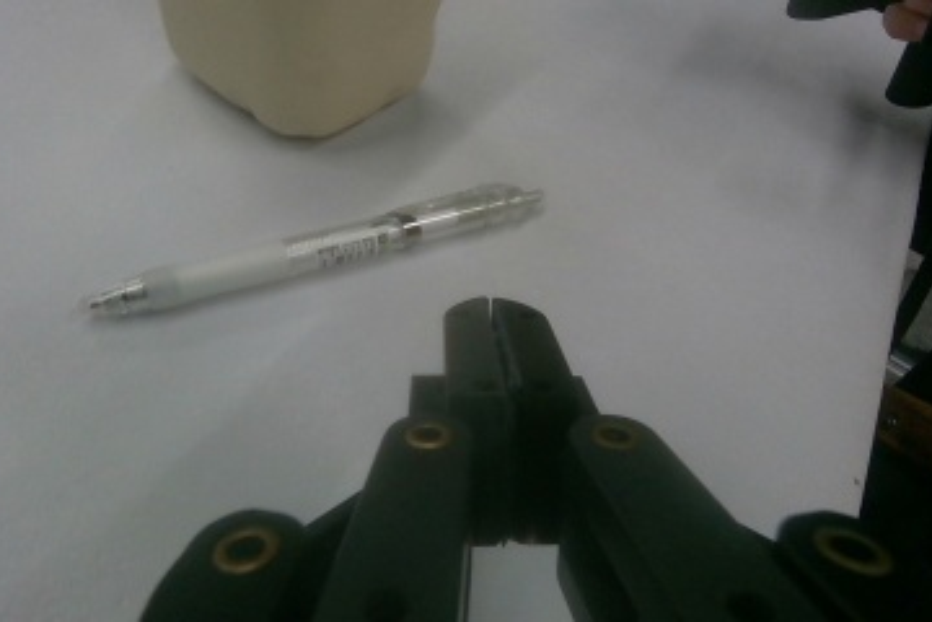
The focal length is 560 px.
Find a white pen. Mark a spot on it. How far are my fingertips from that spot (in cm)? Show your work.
Where the fingertips would meet: at (483, 348), depth ≈ 11.4 cm
White pen: at (493, 203), depth ≈ 19.8 cm
Ahead = object depth - fingertip depth = 19.8 - 11.4 = 8.4 cm
Right of the fingertips ≈ 1.1 cm
Down from the fingertips ≈ -4.6 cm
Total distance = √(ahead² + right² + down²) = √(8.4² + 1.1² + (-4.6)²) = 9.6 cm
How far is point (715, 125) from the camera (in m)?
0.28
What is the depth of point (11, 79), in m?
0.20
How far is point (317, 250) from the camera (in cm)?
16.9
